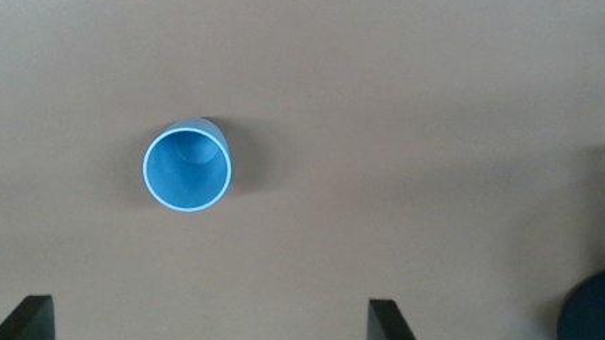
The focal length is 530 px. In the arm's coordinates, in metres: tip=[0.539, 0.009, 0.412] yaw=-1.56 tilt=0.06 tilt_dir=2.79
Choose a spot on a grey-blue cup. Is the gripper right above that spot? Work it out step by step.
Grey-blue cup: pixel (187, 164)
Going straight down, the gripper lands at: (244, 108)
Error right in the image ~ -0.062 m
Error up in the image ~ -0.058 m
Image right, in the arm's axes = (cos(yaw), sin(yaw)) = (cos(-1.56), sin(-1.56)) = (0.011, -1.000)
Image up, in the arm's axes = (-sin(yaw), cos(yaw)) = (1.000, 0.011)
Move = error right * image right + error up * image up = -0.062 * (0.011, -1.000) + (-0.058) * (1.000, 0.011) = (-0.059, 0.061) m
New position = tip + move = (0.539, 0.009) + (-0.059, 0.061) = (0.480, 0.070) m
Distance to move = sqrt((-0.059)**2 + 0.061**2) = 0.085 m
Lined up (within 0.02 m)? 0.085 >= 0.02, so no
